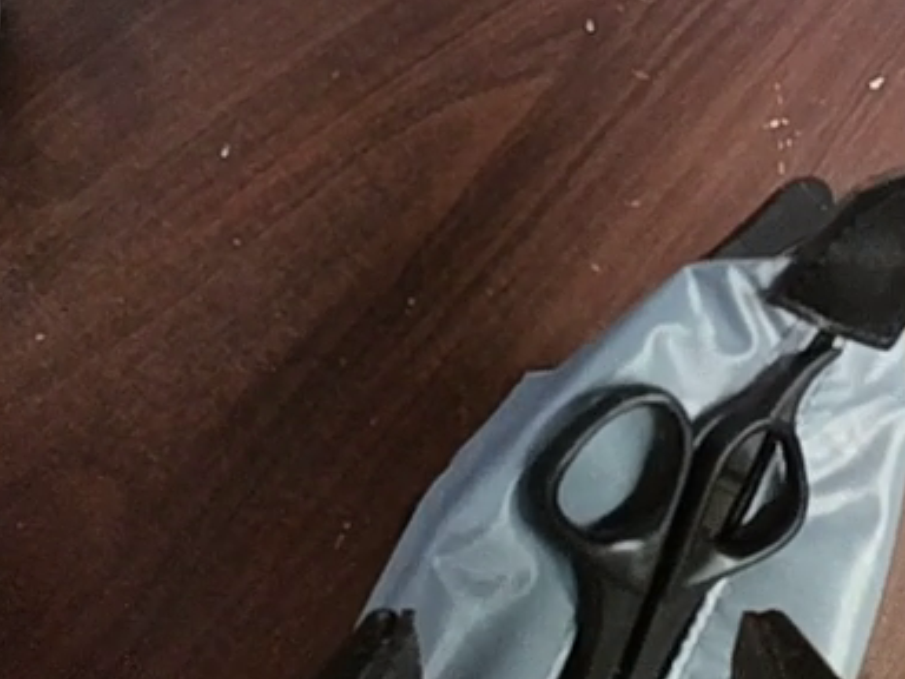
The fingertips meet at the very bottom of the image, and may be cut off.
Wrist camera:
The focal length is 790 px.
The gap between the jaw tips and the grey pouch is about 3.1 centimeters.
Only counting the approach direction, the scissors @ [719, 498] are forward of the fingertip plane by 3.9 centimeters.
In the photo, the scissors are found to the right of the gripper.
